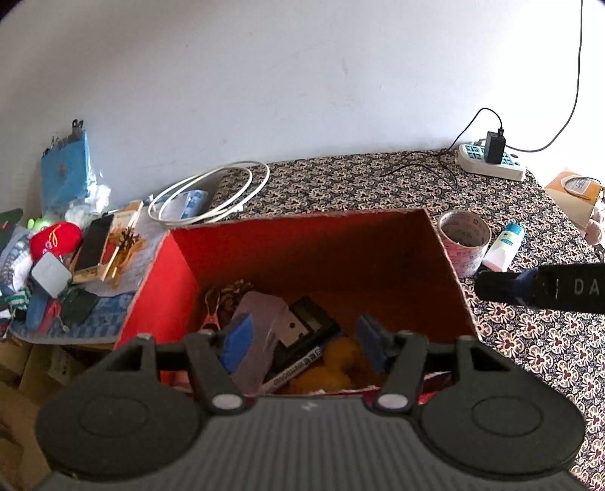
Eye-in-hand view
Query: Guess how far the point @ (299, 368) is from the lens. Give it in mm.
Result: 267 millimetres
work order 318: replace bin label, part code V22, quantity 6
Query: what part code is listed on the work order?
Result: the part code listed is V22.
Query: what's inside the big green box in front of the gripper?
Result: the box is red, not green; it holds scissors and other odds and ends
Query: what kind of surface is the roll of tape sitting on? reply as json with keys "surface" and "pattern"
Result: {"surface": "table covered with a cloth", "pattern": "floral"}
Query: Is it the case that the white wall @ (265, 76) lies farther from the camera than the table @ (529, 340)? Reply YES or NO.
Result: YES
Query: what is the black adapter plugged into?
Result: a white power strip
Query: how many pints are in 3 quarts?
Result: 6 pints
